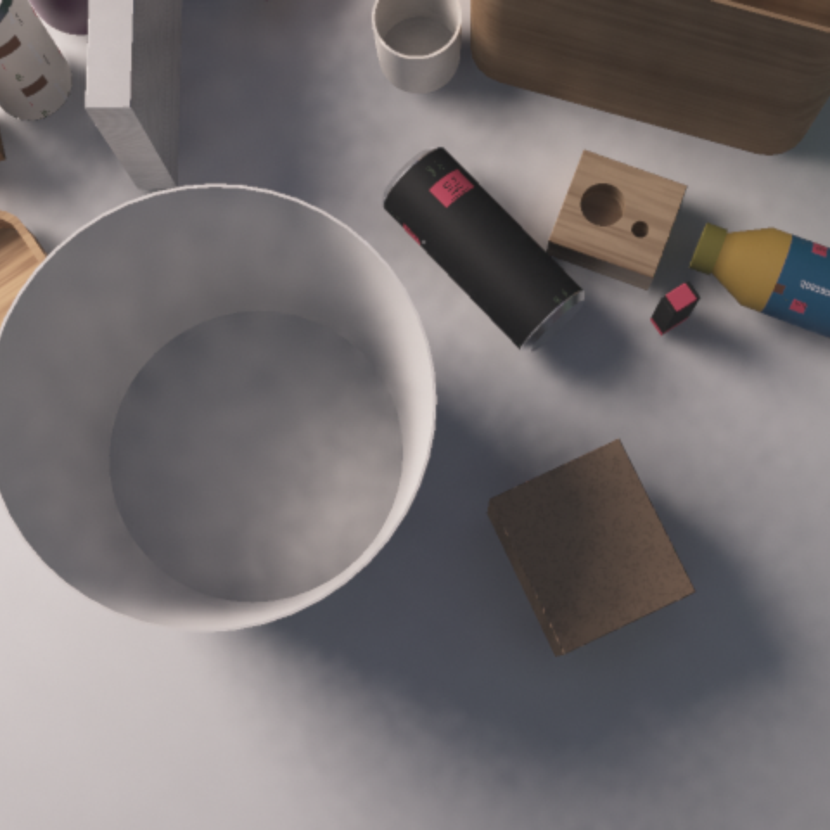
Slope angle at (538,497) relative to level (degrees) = 0
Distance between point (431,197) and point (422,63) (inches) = 3.5
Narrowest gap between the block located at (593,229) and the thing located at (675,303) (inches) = 0.6
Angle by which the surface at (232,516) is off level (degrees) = 0
